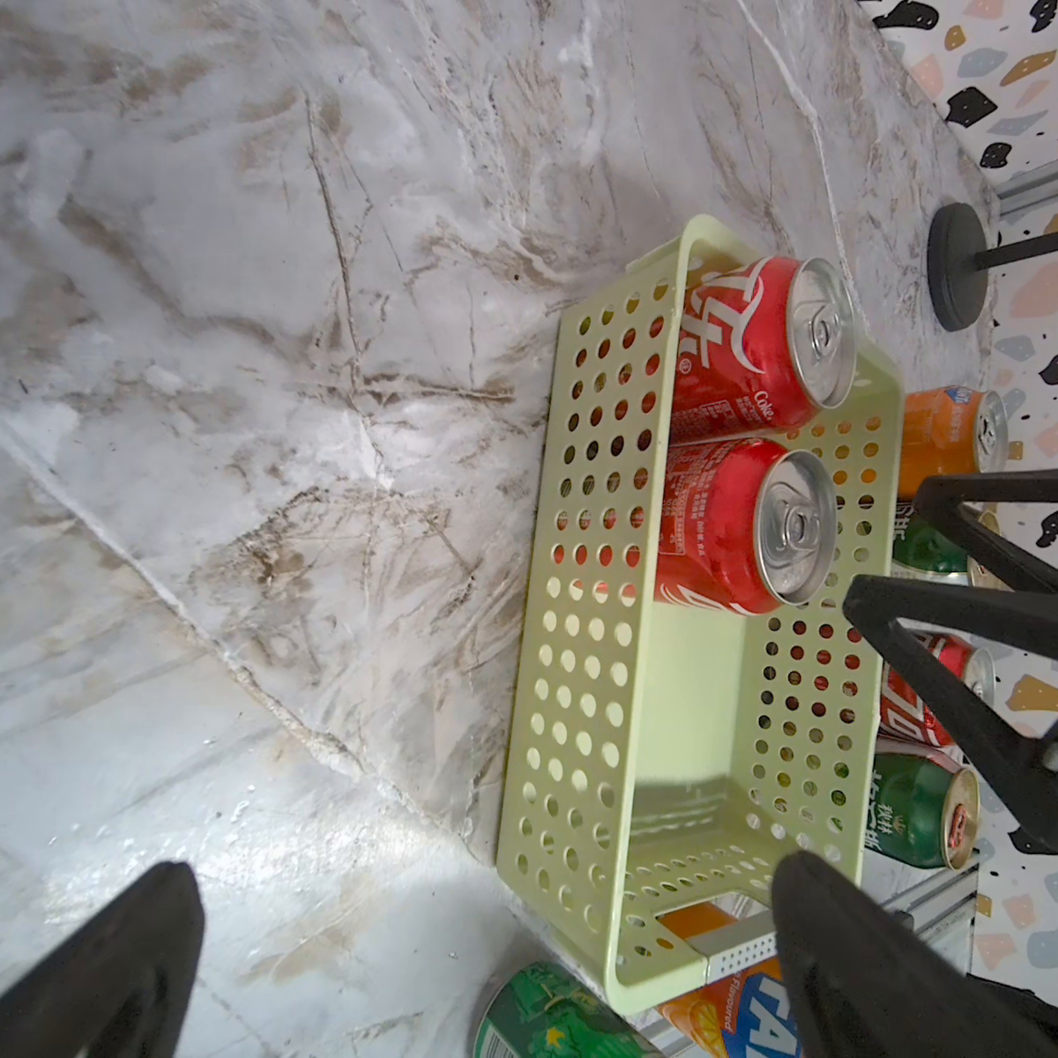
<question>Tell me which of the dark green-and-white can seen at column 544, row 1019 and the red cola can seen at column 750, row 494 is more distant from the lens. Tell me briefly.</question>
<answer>The dark green-and-white can is deeper.</answer>
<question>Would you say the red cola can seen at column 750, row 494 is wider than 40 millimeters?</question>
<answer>yes</answer>
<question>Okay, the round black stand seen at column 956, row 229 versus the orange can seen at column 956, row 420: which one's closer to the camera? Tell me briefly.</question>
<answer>That would be the orange can.</answer>
